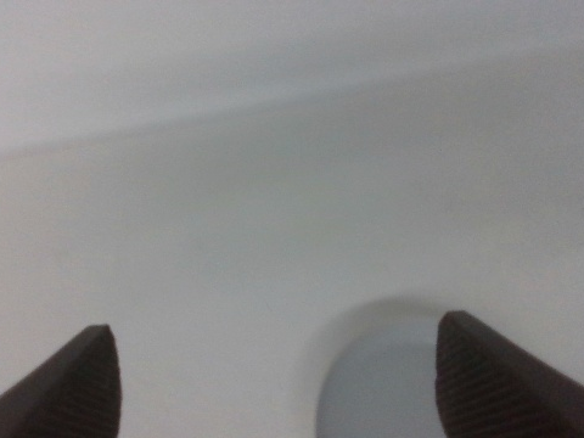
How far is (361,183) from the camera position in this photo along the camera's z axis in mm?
571

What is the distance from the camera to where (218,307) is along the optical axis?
1.501 ft

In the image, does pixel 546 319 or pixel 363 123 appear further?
pixel 363 123

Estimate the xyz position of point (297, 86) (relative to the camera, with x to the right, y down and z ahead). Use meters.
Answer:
(0.006, -0.143, 0.598)

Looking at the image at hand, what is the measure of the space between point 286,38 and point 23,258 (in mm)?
314

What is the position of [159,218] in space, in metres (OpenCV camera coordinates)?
(-0.122, -0.001, 0.503)

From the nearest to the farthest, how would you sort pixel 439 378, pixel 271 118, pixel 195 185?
pixel 439 378, pixel 195 185, pixel 271 118

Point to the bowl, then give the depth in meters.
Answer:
[388, 383], 0.435 meters

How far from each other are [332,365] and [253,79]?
297 millimetres

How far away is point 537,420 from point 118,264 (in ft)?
1.39

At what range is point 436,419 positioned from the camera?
423mm

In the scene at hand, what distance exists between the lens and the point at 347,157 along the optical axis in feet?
1.94

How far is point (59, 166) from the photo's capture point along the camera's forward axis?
0.52m

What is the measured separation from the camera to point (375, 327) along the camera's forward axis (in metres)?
0.47

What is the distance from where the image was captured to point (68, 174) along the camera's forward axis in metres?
0.52

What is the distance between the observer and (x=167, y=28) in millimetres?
473

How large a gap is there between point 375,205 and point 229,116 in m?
0.18

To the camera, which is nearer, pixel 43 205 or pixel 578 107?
pixel 43 205
